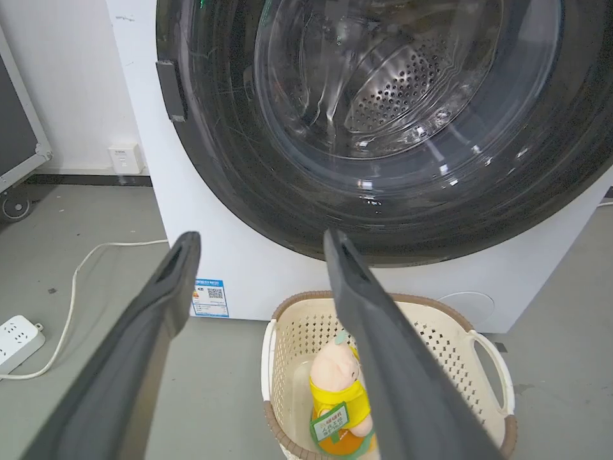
The point at (427, 314) is it farther from camera than the point at (582, 183)?
Yes
depth from camera for the point at (99, 130)
Report lengths in mm.
Roughly 929 mm
How far does the camera sit from the point at (137, 174) (mm)?
Roughly 1028 mm
